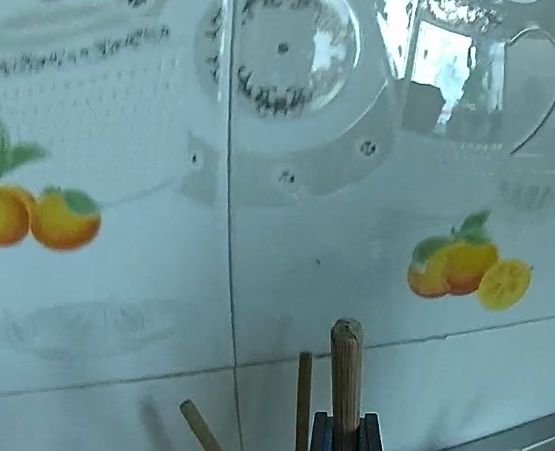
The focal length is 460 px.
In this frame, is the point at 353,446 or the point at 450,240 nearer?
the point at 353,446

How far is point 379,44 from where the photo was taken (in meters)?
0.206

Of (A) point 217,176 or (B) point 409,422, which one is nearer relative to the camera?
(A) point 217,176

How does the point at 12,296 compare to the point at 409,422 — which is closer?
the point at 12,296

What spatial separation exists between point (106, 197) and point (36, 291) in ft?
0.194

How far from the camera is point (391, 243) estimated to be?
24.0cm

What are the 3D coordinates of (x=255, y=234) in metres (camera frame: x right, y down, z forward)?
(-0.011, 0.004, 0.221)

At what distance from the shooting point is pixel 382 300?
250mm

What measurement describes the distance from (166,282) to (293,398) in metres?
0.105

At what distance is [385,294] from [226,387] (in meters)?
0.104

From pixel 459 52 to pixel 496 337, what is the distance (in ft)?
0.632

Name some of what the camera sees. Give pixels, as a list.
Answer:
- upright round wooden stick (343, 395)

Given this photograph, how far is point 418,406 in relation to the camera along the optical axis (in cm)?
28.4

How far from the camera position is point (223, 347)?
23.5cm

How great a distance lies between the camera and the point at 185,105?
19.6 centimetres

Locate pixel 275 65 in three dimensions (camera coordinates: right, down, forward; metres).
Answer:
(-0.003, -0.073, 0.199)

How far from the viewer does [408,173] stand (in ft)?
0.755

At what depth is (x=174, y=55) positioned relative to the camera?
18.8cm
